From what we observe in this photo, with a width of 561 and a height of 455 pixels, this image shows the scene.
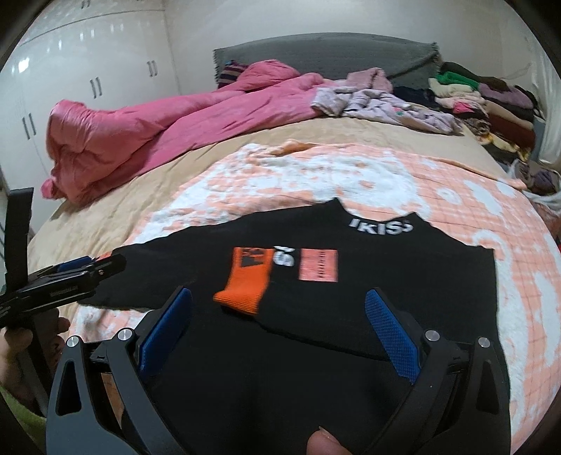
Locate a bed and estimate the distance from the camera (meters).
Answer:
(116, 196), 0.548 meters

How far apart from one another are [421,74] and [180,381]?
218.8cm

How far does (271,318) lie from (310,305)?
4.3 centimetres

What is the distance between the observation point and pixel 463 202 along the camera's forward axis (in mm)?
316

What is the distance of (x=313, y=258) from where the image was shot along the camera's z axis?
9.99 inches

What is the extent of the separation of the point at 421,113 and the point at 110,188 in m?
1.280

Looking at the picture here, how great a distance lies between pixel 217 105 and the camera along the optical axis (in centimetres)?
79.3

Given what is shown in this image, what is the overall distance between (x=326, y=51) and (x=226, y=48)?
3.338 ft

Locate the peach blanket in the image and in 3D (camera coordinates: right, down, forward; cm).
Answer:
[456,196], at (37.1, -7.1, 33.2)

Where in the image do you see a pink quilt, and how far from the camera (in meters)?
(168, 123), 0.715 meters

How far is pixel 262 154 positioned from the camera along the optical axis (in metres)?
0.515

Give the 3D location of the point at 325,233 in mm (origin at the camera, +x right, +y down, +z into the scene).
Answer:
(62, 4, 283)

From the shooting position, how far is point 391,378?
13.9 cm

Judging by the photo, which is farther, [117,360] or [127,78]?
[127,78]

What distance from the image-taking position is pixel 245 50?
1.511m

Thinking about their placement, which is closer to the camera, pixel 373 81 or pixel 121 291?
pixel 121 291

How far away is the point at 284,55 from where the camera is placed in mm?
1458

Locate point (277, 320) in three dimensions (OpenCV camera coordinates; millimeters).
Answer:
(-2, 86, 191)

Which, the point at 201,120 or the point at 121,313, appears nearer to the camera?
the point at 121,313

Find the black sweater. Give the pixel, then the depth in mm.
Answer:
(351, 298), 208 mm

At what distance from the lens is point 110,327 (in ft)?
0.677
